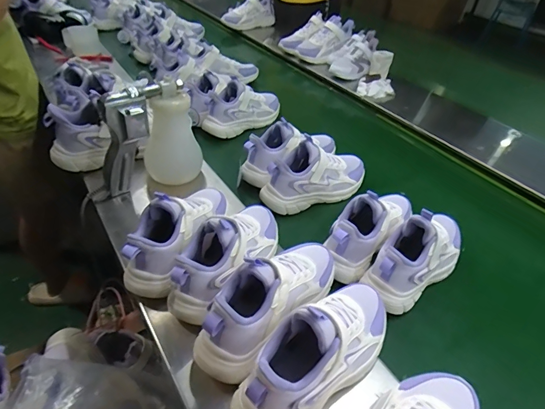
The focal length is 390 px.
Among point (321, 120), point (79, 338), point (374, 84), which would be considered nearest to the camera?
point (79, 338)

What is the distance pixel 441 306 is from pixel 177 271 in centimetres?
40.5

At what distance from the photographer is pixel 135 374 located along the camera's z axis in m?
0.736

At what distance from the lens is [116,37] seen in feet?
4.789

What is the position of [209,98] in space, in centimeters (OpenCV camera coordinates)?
(-14.6, -24.7, 89.7)

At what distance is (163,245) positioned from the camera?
51.1 centimetres

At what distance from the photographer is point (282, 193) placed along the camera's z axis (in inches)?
28.70

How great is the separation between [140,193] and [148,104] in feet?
0.795

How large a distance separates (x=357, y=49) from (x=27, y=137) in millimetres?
997

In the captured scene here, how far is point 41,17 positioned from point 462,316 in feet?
4.665

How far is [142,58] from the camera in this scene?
124.2 cm

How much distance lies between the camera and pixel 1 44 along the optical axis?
863 millimetres

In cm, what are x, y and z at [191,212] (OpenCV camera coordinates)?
(-11.7, 1.1, 55.6)

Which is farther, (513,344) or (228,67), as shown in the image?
(228,67)

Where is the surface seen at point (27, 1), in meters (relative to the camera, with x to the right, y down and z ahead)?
(-0.778, -0.643, 1.221)

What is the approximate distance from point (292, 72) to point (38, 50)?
0.850 meters

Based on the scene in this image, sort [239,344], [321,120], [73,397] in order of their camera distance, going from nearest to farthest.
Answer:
[239,344]
[73,397]
[321,120]

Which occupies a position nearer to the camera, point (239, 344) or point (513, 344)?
point (239, 344)

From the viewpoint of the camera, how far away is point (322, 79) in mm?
1329

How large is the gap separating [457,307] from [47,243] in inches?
55.95

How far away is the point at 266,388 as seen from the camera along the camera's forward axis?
35.8 centimetres

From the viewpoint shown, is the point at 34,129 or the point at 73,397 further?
the point at 34,129

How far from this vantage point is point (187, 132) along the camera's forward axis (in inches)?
28.37
